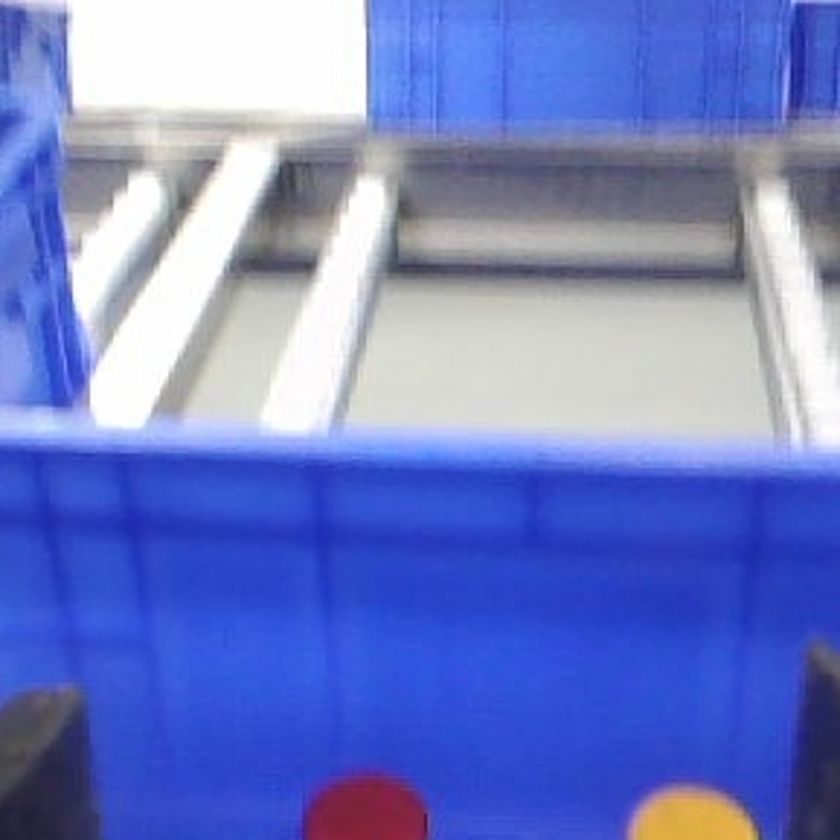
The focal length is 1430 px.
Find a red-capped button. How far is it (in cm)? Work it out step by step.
Location: (367, 824)
Edges: (303, 828), (425, 828)
Span in pixels = 425 − 303 = 122 px
Real span ≈ 3.7 cm
Distance = focal length × real span ÷ span in pixels = 1430 × 3.7 ÷ 122 = 43.4 cm
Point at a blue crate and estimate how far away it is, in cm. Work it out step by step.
Location: (469, 53)
Edges: (370, 55), (786, 55)
Span in pixels = 786 − 370 = 416 px
Real span ≈ 41.6 cm
Distance = focal length × real span ÷ span in pixels = 1430 × 41.6 ÷ 416 = 143.0 cm
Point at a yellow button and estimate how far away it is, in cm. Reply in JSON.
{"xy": [690, 832], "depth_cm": 42.2}
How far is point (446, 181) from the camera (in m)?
1.114
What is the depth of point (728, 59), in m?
1.432
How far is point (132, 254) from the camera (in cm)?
103.0
